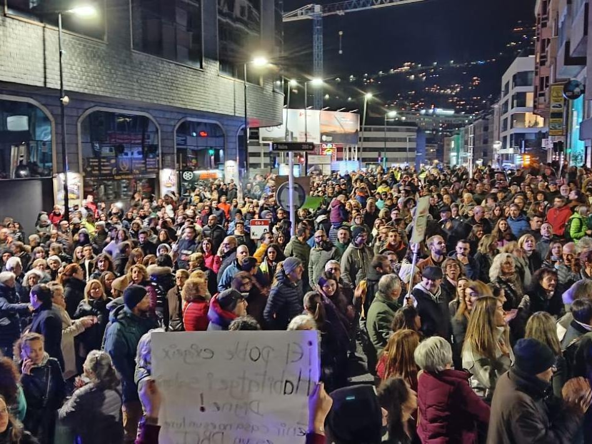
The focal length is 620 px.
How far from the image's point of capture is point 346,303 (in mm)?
7224

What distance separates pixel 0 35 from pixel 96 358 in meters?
16.4

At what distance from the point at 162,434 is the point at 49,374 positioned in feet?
8.55

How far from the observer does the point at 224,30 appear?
34.4 m

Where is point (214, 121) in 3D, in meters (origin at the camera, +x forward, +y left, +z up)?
(36.03, 4.69, 5.79)

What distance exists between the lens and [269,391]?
10.0 ft

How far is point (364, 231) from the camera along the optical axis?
1009 centimetres

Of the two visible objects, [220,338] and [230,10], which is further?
[230,10]

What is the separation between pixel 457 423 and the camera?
13.9 feet

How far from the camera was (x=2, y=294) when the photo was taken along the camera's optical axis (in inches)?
309

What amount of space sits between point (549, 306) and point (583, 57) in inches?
1184

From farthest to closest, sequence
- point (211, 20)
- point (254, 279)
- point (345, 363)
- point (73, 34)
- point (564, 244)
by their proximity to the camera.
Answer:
point (211, 20)
point (73, 34)
point (564, 244)
point (254, 279)
point (345, 363)

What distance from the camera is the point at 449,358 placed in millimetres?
4301

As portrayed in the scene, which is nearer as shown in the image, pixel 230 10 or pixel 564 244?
pixel 564 244

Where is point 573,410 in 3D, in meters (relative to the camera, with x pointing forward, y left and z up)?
(4.04, -1.81, -1.23)

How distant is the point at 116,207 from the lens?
1670cm

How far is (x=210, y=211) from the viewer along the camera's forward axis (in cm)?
1551

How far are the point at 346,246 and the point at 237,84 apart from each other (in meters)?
26.0

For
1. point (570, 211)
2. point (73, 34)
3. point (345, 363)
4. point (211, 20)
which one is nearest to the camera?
point (345, 363)

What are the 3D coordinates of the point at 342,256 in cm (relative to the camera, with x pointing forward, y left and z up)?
(986, -73, -54)

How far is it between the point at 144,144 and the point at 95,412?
83.7ft

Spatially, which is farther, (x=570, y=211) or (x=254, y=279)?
(x=570, y=211)

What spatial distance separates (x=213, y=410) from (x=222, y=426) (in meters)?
0.09
